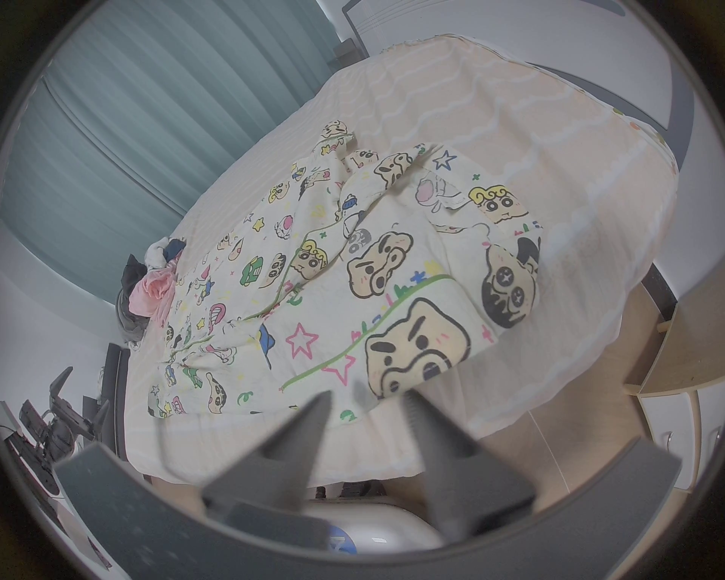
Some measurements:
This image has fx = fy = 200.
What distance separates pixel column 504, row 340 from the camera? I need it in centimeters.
I'd say 10.5 centimeters.
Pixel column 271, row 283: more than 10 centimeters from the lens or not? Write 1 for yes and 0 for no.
1
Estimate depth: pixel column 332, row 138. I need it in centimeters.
About 28.0 centimeters.
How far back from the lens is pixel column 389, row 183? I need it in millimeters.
It's about 177 millimeters away.
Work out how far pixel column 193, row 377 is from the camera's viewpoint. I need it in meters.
Maybe 0.198 meters.
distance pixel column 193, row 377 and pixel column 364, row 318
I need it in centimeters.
I get 26.3 centimeters.
